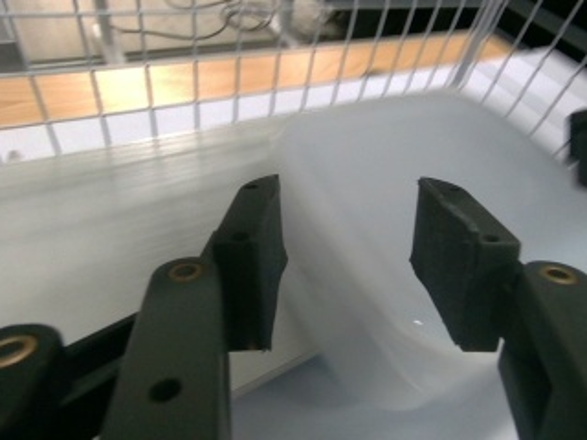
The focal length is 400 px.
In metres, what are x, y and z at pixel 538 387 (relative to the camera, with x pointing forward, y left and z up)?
(0.062, -0.040, -0.028)

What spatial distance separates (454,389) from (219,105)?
226mm

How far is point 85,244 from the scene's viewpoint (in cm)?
18.3

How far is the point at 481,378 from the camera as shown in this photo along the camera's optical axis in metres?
0.18

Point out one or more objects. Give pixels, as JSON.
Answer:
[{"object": "white dish", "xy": [382, 178]}]

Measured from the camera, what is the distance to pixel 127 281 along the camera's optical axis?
0.17 m

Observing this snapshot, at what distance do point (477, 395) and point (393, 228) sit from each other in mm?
89

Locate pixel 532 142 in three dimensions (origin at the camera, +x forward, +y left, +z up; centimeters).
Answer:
(29.9, -18.9, 6.2)

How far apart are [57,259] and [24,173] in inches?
2.35

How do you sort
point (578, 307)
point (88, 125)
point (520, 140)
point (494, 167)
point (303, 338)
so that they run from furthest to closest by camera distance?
point (520, 140)
point (494, 167)
point (88, 125)
point (303, 338)
point (578, 307)

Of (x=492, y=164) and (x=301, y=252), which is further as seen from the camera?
(x=492, y=164)

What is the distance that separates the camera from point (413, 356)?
180 mm

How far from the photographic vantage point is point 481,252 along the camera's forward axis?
2.87 inches

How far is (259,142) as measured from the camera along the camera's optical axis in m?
0.25

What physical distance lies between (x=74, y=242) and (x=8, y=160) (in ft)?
0.23

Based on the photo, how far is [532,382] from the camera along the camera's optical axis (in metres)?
0.06

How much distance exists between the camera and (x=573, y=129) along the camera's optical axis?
15.9 cm

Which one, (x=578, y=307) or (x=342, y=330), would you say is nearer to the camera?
(x=578, y=307)
